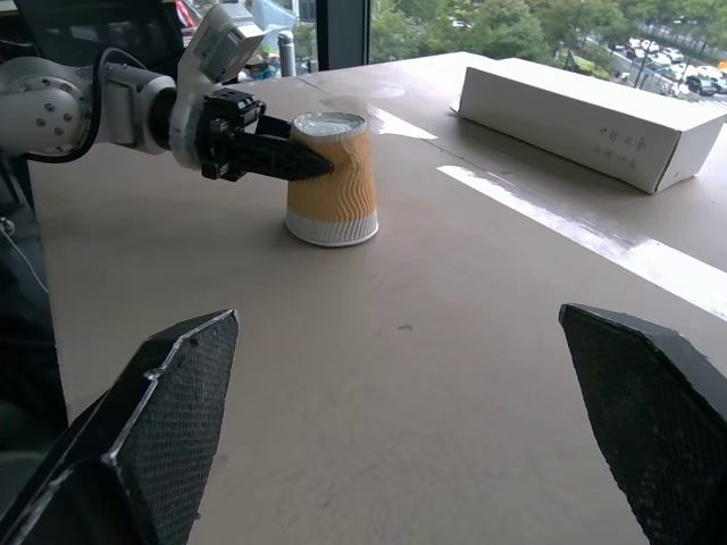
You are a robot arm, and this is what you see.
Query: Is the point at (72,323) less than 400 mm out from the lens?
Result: yes
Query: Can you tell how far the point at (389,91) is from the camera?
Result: 674 mm
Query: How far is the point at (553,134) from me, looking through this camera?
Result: 478 mm
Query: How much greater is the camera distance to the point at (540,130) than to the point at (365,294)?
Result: 187 mm
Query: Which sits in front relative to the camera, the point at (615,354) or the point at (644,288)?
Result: the point at (615,354)
